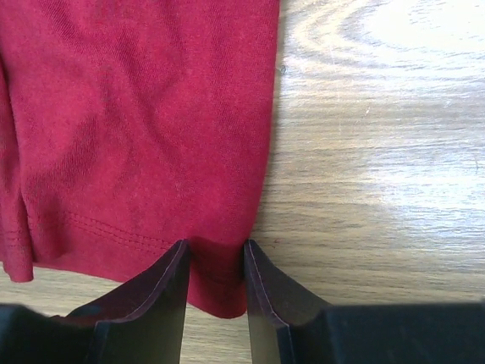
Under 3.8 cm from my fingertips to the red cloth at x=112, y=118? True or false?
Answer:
False.
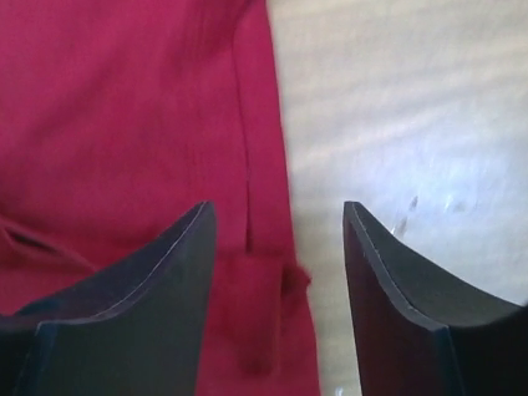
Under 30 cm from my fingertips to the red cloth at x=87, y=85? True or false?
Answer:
True.
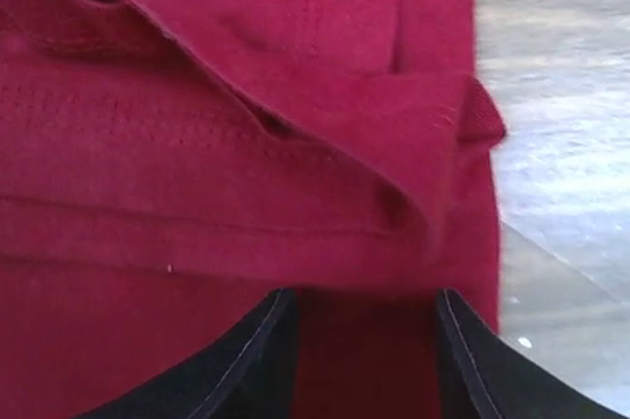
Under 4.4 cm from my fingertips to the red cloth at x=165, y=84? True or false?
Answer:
False.
